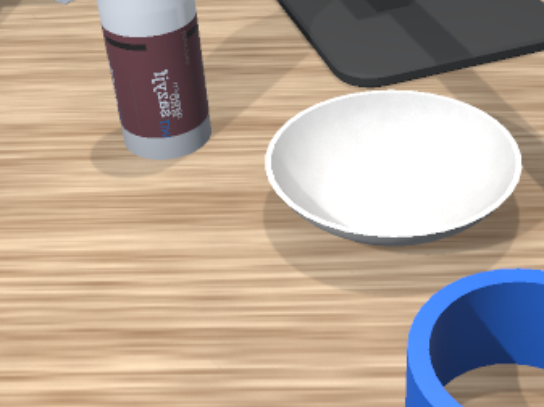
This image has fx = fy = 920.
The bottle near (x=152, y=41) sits 49.0 centimeters from the camera.
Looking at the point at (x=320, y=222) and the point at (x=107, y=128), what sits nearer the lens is the point at (x=320, y=222).
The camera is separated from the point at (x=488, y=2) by 64.9 centimeters.
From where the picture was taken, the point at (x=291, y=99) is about 58.0 centimeters away.
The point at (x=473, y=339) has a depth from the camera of 38.2 centimeters.
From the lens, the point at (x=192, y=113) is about 52.7 centimeters away.
